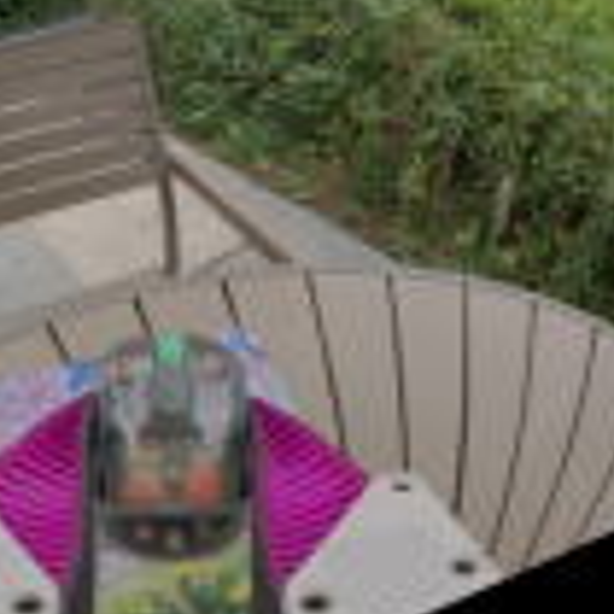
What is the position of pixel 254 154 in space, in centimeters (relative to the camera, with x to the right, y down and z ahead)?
(-21.5, -64.9, 212.6)

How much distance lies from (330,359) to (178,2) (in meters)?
2.25

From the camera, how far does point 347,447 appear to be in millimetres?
334

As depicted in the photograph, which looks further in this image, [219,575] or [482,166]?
[482,166]

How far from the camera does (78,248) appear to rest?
159.5 centimetres

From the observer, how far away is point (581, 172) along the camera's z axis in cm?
133.8

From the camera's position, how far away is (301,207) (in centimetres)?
196.8

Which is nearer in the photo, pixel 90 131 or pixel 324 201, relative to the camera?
pixel 90 131

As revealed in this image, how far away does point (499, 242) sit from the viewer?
1.68 metres

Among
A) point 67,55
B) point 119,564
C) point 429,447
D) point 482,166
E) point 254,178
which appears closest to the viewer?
point 119,564

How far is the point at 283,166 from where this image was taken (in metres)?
2.08

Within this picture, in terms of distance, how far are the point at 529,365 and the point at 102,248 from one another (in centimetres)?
151.2

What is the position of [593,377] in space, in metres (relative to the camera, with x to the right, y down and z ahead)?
(0.259, 0.074, 0.396)

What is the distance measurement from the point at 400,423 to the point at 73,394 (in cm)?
23.0

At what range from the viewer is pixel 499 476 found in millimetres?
326

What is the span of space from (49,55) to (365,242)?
1.35 meters

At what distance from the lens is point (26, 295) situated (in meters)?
1.40

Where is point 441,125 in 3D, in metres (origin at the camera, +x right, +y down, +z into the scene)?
(0.491, -0.593, 1.658)

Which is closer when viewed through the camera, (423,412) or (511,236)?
(423,412)

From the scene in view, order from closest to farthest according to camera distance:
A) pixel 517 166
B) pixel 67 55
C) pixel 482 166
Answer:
pixel 67 55 → pixel 517 166 → pixel 482 166

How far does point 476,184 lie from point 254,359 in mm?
1552

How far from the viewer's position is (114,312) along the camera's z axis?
0.40 metres

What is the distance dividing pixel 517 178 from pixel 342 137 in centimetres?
72.3
